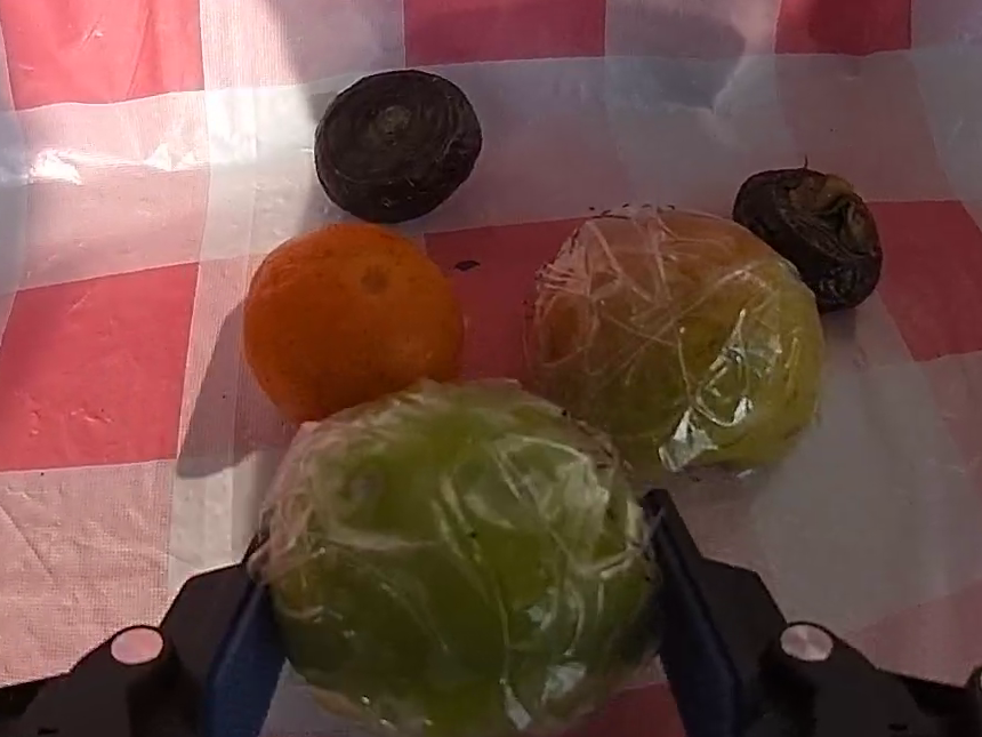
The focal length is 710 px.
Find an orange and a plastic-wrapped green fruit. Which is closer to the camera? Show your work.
Orange: at (348, 313), depth ≈ 11.8 cm
Plastic-wrapped green fruit: at (456, 566), depth ≈ 8.0 cm
Compare the depths: 8.0 < 11.8
Answer: plastic-wrapped green fruit
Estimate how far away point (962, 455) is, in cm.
13.3
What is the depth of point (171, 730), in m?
0.07
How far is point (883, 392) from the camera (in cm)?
14.3
